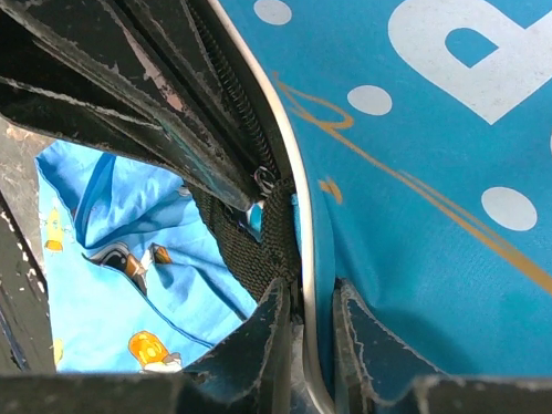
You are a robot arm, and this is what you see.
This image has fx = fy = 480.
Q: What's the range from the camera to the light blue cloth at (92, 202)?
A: 356 millimetres
